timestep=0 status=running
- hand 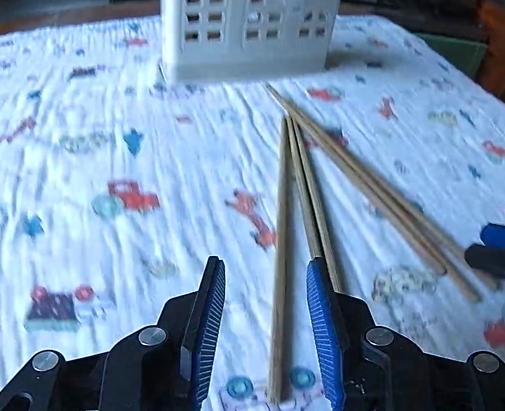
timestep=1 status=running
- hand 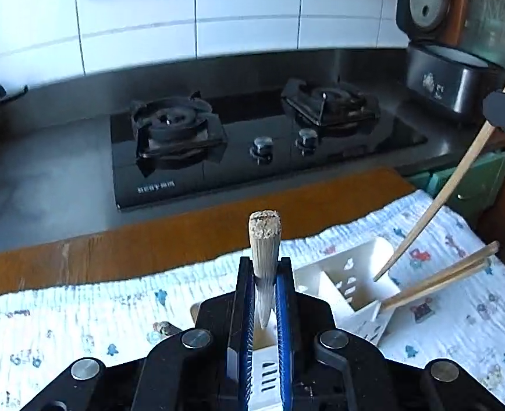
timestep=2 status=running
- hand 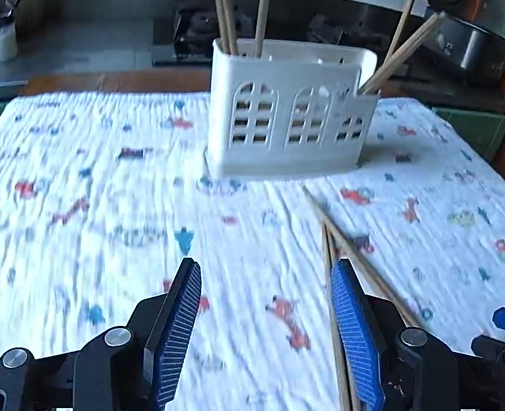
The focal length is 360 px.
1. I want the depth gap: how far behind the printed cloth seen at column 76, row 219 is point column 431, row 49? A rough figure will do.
Around 669 mm, I think.
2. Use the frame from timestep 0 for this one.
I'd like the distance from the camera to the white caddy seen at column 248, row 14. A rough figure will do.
Around 311 mm.
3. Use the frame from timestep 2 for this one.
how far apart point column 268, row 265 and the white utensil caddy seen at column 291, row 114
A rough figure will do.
About 155 mm apart.
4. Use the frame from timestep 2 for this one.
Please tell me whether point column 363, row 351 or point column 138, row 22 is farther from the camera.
My answer is point column 138, row 22.
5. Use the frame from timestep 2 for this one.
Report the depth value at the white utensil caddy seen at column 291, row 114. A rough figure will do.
360 mm from the camera.
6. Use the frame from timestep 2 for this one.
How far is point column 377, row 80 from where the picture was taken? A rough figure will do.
I'd estimate 357 mm.
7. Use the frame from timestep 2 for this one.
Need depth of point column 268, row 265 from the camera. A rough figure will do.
Its depth is about 314 mm.
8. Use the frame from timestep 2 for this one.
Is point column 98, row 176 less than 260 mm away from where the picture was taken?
no
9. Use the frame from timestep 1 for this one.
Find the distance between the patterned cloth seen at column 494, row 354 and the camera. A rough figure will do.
It's roughly 351 mm from the lens.
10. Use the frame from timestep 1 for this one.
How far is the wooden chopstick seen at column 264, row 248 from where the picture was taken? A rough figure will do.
Around 105 mm.
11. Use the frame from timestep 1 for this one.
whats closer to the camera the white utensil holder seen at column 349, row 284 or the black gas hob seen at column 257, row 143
The white utensil holder is in front.
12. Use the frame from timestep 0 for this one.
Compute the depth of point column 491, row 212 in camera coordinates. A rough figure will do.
267 mm from the camera.
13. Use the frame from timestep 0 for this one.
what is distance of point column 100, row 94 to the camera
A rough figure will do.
The depth is 323 mm.
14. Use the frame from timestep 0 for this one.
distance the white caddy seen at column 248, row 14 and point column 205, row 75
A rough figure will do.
It's about 77 mm.
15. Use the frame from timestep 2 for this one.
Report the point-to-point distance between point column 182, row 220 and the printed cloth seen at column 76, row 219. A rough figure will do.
Around 106 mm.
